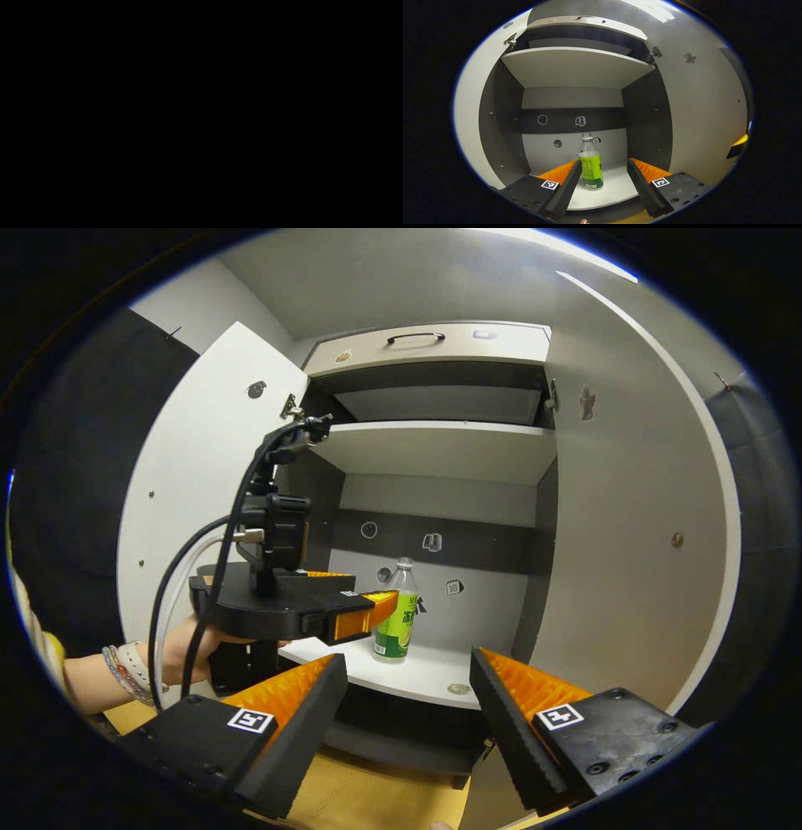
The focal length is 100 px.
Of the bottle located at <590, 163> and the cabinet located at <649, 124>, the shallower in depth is the bottle.
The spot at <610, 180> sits 30.0 centimetres from the camera.
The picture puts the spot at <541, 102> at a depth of 37.1 centimetres.
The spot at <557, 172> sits 9.9 centimetres from the camera.
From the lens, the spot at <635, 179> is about 9.4 centimetres away.
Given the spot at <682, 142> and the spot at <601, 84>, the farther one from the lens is the spot at <601, 84>.
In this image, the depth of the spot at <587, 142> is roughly 27.7 centimetres.
